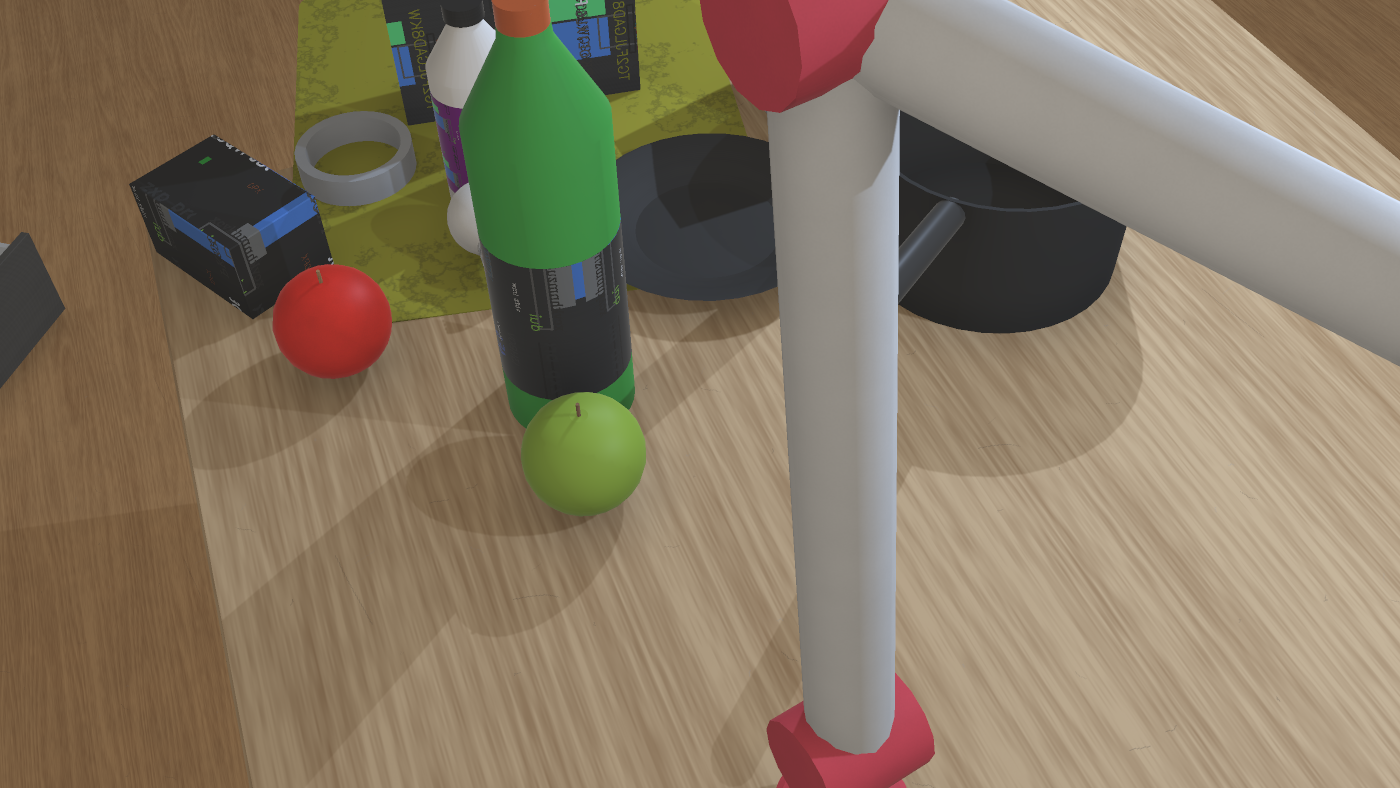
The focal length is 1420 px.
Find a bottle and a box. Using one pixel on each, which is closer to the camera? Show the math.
Bottle: pixel (547, 215), depth ≈ 81.5 cm
Box: pixel (231, 223), depth ≈ 101.3 cm
Depths: 81.5 < 101.3
Answer: bottle
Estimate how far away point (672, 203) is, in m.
1.12
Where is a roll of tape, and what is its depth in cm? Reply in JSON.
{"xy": [362, 183], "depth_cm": 111.6}
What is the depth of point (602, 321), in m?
0.89
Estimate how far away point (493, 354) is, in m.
1.01
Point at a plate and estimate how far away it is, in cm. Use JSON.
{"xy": [698, 217], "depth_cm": 110.4}
